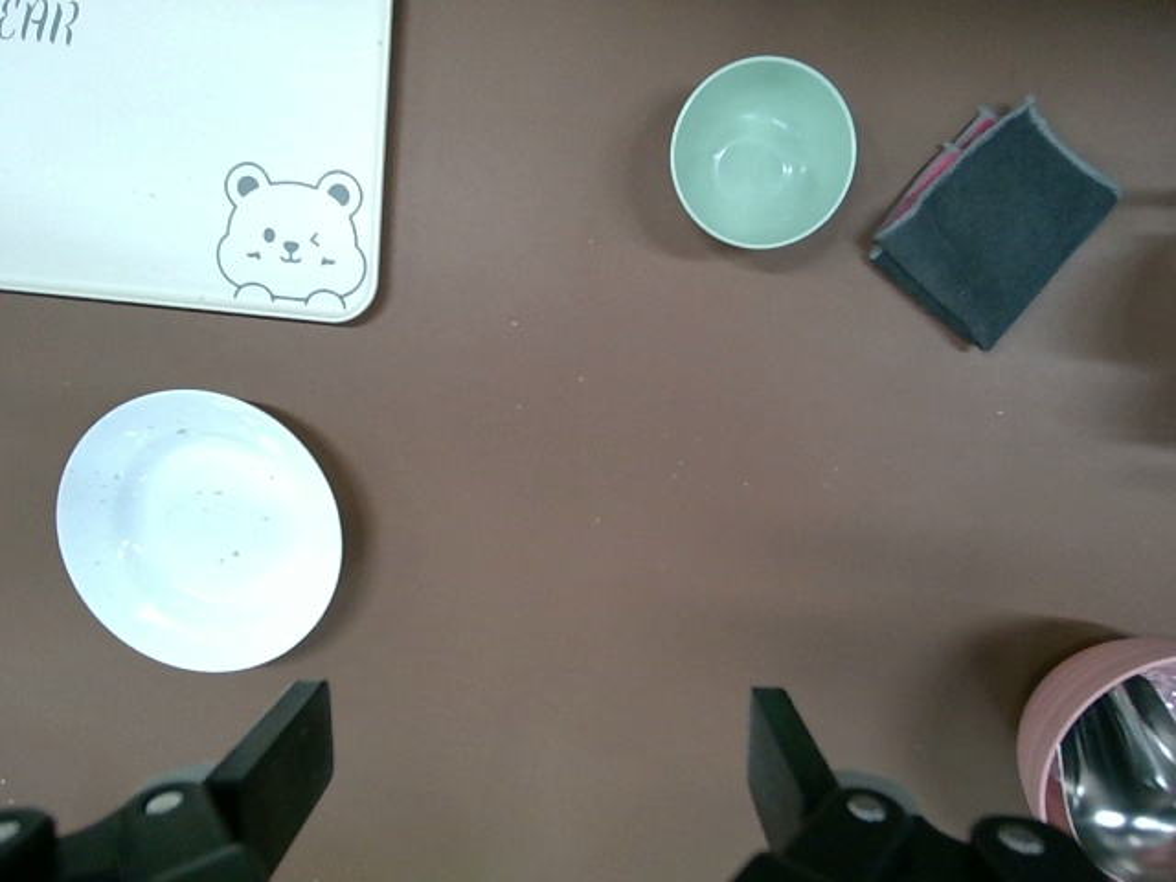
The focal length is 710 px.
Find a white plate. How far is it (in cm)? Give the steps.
Location: (203, 533)
Edge pixels: (94, 425), (304, 636)
Apparent size = √((304 - 94)² + (636 - 425)²) = 298 px
True size ≈ 22.6 cm
Depth = focal length · true size / apparent size = 710 · 22.6 / 298 = 53.8 cm
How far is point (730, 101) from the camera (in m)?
0.476
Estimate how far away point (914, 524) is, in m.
0.549
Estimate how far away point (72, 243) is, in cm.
54.4
